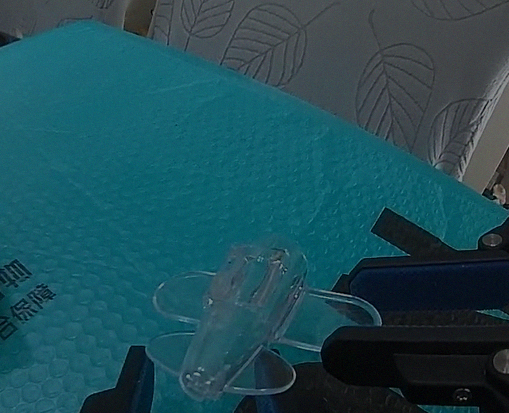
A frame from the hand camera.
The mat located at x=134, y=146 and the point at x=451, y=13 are 33.6 cm apart.
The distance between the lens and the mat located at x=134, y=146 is 24.8 cm.
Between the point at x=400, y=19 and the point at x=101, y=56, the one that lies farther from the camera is the point at x=400, y=19.
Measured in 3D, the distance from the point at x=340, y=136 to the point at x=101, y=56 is 21.2 cm.
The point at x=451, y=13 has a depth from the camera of 35.5 cm.
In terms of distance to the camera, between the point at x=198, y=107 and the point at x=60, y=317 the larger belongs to the point at x=198, y=107.
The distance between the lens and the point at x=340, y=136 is 28.1 cm.
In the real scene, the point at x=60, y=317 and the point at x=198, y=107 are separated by 18.3 cm, point to point.
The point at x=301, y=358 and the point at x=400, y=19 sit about 36.4 cm from each other.
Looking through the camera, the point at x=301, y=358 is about 16.1 cm away.
